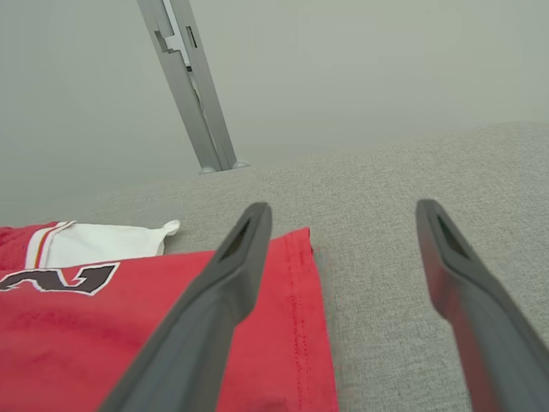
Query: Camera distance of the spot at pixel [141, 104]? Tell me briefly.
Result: The distance between the lens and the spot at pixel [141, 104] is 69.2 cm.
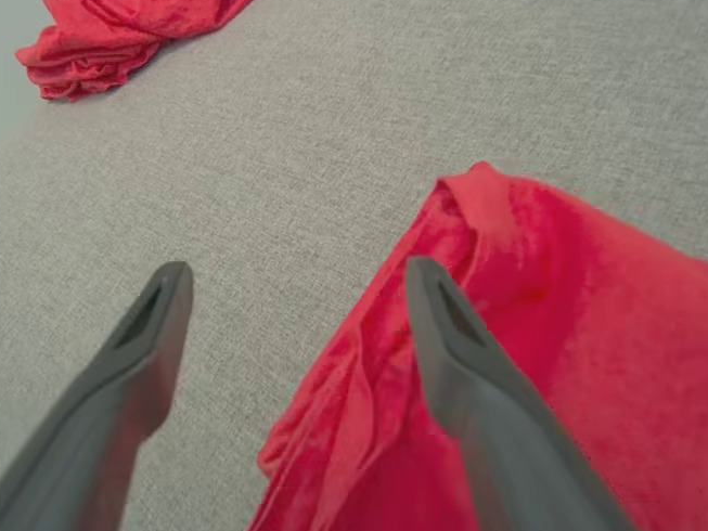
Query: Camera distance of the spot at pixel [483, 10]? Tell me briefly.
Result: The distance between the lens and the spot at pixel [483, 10] is 27.2 cm.
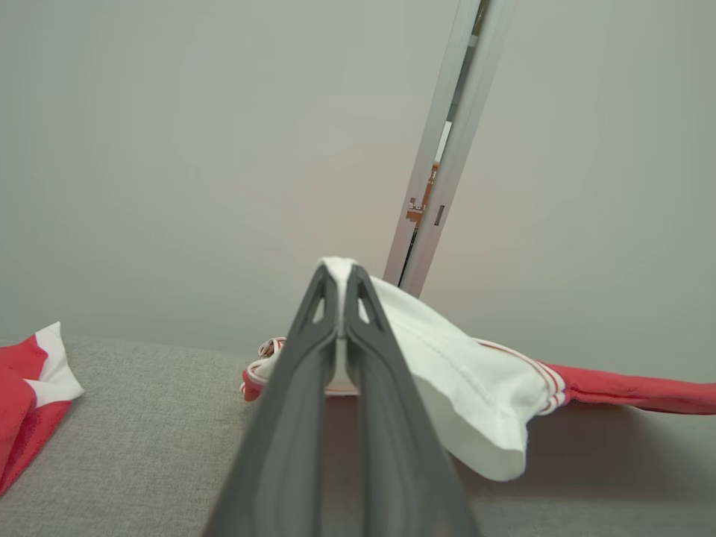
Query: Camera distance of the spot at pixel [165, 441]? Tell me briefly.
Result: The distance between the lens and the spot at pixel [165, 441] is 21.7 cm.
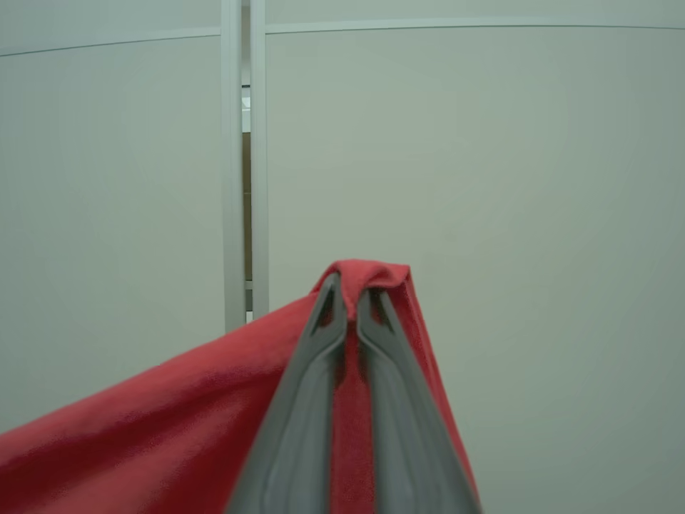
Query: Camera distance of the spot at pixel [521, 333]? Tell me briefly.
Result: The distance between the lens and the spot at pixel [521, 333] is 63.5 cm.
